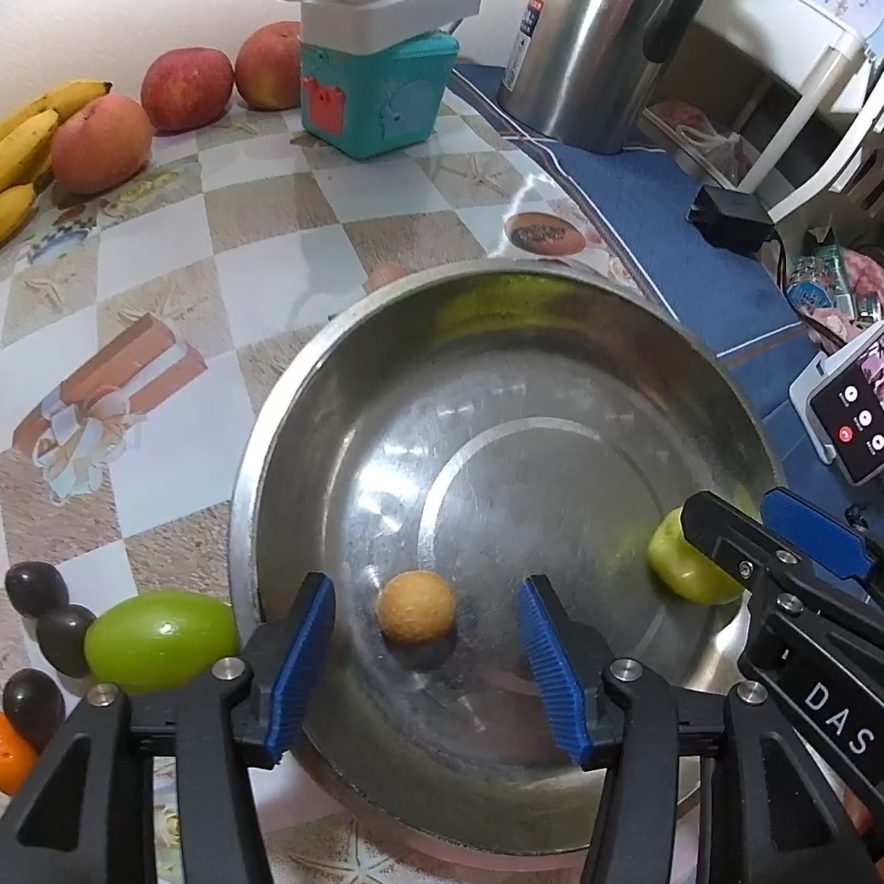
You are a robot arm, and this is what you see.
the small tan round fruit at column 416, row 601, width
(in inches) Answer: 1
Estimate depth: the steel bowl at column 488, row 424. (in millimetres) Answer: 181
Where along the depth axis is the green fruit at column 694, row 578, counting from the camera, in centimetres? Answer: 15
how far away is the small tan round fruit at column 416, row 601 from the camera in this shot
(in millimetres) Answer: 134
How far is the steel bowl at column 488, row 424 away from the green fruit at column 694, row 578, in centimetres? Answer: 11
